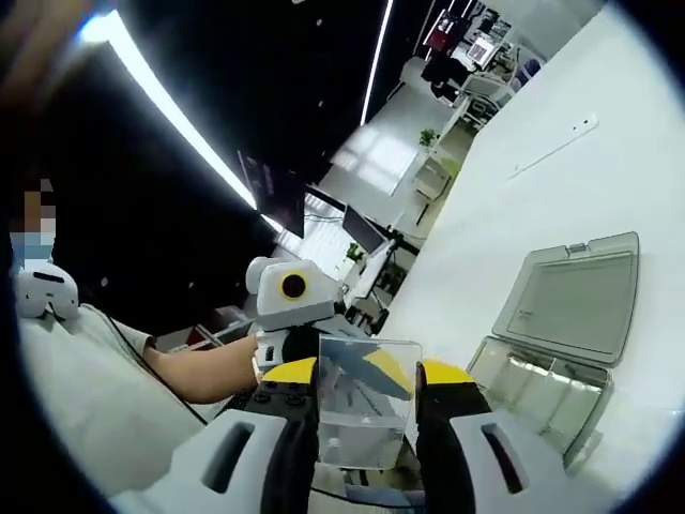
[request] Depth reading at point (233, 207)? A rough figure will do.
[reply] 2.7 m
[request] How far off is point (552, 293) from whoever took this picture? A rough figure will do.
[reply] 0.2 m
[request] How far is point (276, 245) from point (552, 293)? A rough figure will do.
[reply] 4.4 m
